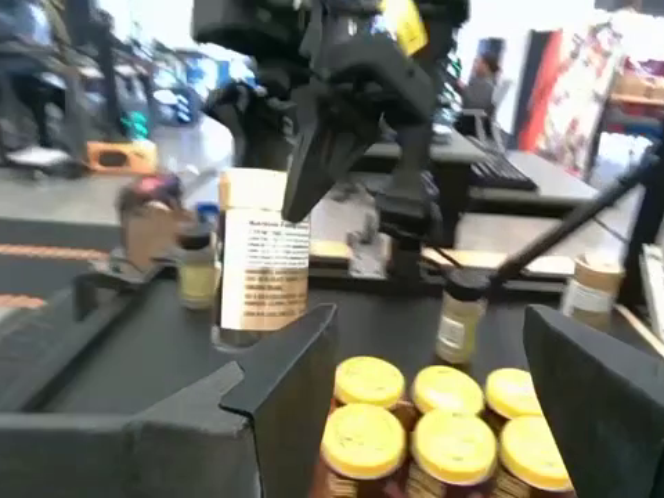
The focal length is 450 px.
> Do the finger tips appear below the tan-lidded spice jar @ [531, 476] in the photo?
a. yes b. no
b.
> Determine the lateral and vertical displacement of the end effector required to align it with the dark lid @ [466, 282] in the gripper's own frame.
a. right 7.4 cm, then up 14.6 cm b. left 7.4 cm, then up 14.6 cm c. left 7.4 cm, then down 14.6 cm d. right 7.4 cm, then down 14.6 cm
d.
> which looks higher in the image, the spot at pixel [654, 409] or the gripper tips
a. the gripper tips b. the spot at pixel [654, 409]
a.
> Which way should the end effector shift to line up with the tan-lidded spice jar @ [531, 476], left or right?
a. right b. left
a.
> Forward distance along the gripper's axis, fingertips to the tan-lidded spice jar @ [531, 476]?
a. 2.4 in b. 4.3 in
b.
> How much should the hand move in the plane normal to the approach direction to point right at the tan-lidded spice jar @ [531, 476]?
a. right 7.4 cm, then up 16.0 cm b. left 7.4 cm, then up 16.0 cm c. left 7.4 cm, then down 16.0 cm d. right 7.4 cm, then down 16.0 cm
d.
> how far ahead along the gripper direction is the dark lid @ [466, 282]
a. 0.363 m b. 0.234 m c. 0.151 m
a.
